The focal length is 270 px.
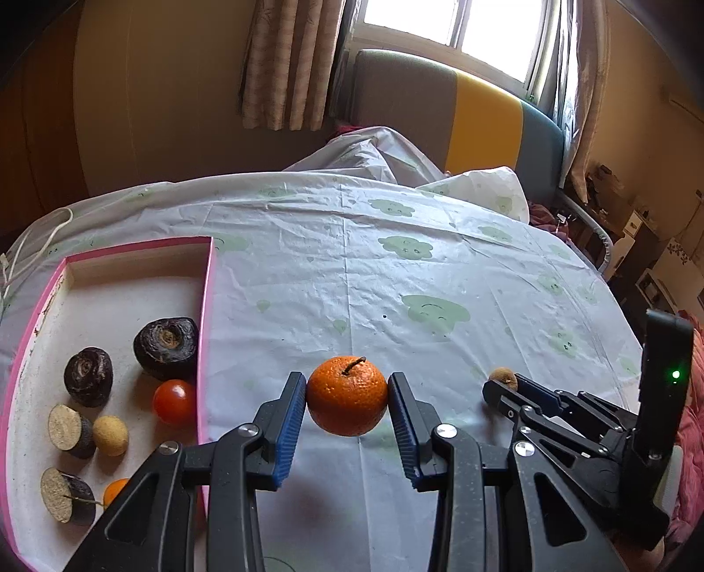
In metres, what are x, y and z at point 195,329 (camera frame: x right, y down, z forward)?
(-0.101, 0.015, 0.162)

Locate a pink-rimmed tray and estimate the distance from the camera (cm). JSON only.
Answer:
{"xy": [169, 291], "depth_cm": 19.9}

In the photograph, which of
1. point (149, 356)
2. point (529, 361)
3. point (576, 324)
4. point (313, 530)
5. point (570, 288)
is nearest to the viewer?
point (313, 530)

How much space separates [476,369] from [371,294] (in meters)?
0.114

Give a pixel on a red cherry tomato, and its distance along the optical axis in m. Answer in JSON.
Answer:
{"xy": [175, 401], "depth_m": 0.122}

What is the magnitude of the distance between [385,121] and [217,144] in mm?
721

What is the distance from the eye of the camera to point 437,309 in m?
0.242

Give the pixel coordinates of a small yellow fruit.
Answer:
[111,436]

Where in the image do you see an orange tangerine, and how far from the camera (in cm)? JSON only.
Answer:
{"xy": [346, 395], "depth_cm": 10.8}

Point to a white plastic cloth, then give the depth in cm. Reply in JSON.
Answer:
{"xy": [396, 273], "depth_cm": 26.7}

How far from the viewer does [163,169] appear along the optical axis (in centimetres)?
95.7

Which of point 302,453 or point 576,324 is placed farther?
point 576,324

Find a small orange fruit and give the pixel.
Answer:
[115, 491]

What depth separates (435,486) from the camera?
0.063 m

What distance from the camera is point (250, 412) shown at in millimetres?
152

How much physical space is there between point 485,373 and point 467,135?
1.037 meters

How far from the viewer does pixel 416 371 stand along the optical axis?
195 millimetres

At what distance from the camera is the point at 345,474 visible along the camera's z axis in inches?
5.33

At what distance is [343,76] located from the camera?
0.765 m

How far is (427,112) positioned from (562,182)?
0.862 meters

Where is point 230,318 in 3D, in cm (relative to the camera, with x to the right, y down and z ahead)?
(-9.0, 0.9, 19.8)

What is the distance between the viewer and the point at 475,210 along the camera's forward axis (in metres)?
0.427

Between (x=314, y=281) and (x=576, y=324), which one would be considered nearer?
(x=314, y=281)
